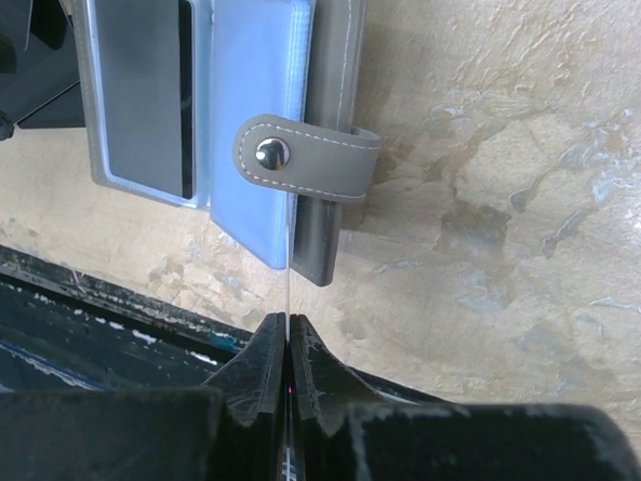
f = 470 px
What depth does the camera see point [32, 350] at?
Approximately 348 millimetres.
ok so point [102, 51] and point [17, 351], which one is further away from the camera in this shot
Point [17, 351].
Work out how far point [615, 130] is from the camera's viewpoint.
Approximately 156 millimetres.
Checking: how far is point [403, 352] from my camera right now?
Approximately 222 millimetres.
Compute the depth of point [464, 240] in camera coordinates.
Approximately 190 millimetres.
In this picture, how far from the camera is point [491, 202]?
Approximately 180 millimetres.
